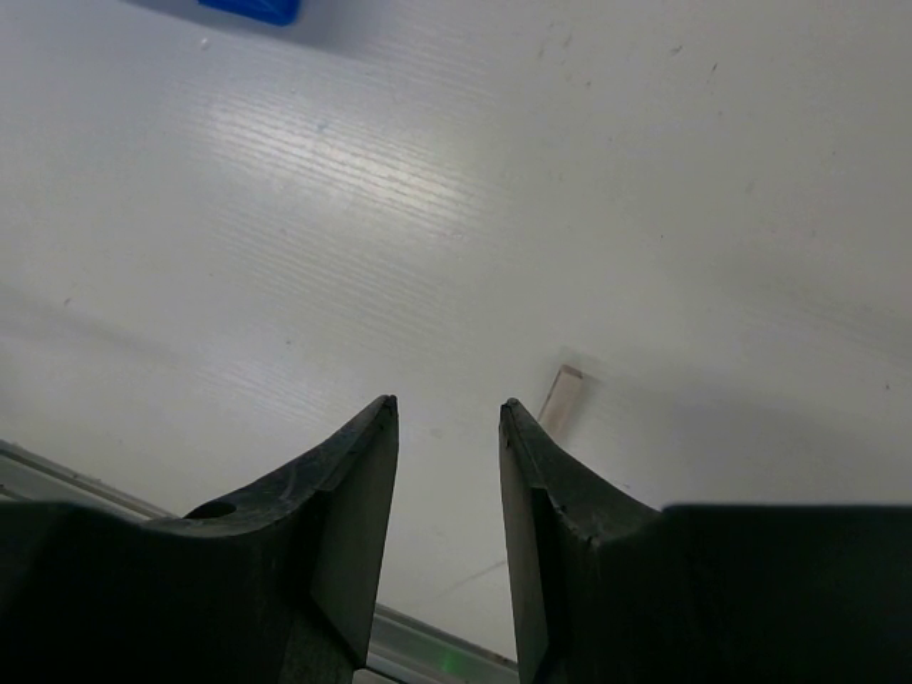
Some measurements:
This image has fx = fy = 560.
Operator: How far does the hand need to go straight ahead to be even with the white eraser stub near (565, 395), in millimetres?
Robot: 84 mm
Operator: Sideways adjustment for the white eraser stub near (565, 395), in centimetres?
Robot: right 5.5 cm
